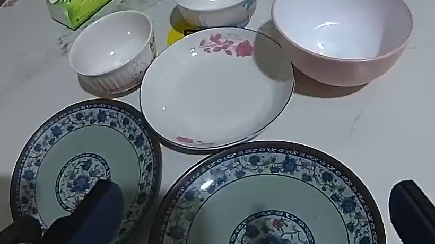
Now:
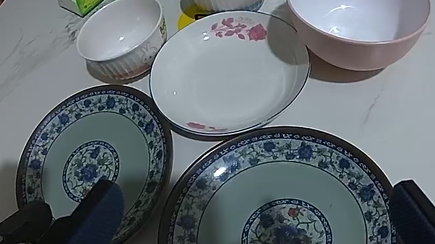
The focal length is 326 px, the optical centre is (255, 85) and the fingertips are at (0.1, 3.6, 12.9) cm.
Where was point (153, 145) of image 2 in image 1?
[143, 158]
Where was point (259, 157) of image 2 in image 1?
[244, 170]
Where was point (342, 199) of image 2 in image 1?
[325, 210]
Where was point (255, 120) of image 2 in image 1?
[241, 135]
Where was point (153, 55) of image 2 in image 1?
[143, 71]
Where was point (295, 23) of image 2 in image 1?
[280, 40]
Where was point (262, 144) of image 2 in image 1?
[248, 157]
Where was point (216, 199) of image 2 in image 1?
[204, 211]
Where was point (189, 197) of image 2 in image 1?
[177, 209]
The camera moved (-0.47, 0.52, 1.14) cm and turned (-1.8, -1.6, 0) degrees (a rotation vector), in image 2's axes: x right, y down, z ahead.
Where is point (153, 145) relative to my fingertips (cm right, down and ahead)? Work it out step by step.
In image 1: (143, 158)
Lens distortion: small
Without the rotation = (143, 158) rotated by (1.8, 1.6, 0) degrees = (154, 147)
Disparity in y = 147 − 145 = 2 px, too small to triangulate
Estimated depth ≈ 30.7 cm
Right of the camera ≈ -10.0 cm
Down from the camera ≈ 6.0 cm
From the fingertips = (right, down, depth) − fingertips = (-10.0, 6.0, 30.7) − (0.1, 3.6, 12.9) = (-10.1, 2.4, 17.8) cm
Between the fingers? no
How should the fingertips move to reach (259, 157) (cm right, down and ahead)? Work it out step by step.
In image 1: (244, 170)
Lens distortion: small
Without the rotation = (244, 170) rotated by (1.8, 1.6, 0) degrees = (253, 159)
Disparity in x = 253 − 259 = -6 px, too small to triangulate
Estimated depth ≈ 28.7 cm
Right of the camera ≈ 0.3 cm
Down from the camera ≈ 6.5 cm
From the fingertips = (right, down, depth) − fingertips = (0.3, 6.5, 28.7) − (0.1, 3.6, 12.9) = (0.2, 2.9, 15.8) cm
Between the fingers? no
